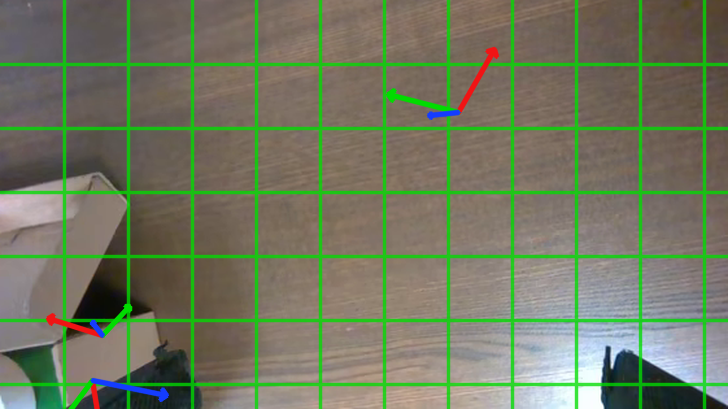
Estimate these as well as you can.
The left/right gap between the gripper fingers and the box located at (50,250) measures 29.3 centimetres left.
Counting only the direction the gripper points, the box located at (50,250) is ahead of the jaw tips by 22.8 centimetres.
